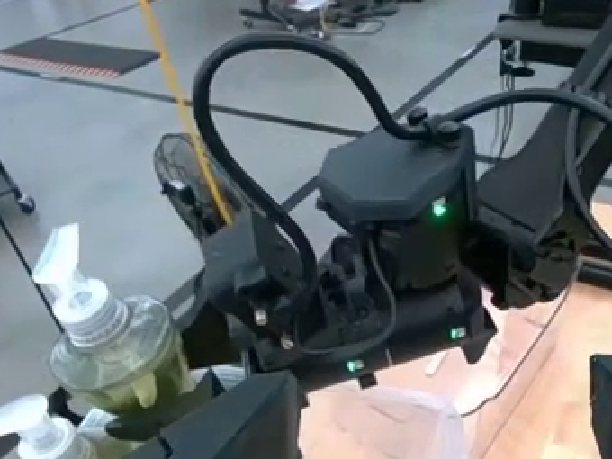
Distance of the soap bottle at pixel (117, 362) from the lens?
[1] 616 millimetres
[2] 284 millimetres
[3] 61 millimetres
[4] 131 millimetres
[2]
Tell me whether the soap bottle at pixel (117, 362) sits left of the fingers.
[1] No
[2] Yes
[2]
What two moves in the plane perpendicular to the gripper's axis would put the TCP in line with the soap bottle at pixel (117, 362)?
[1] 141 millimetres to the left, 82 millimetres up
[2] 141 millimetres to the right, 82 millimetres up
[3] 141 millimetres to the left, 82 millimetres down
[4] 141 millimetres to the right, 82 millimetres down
[3]
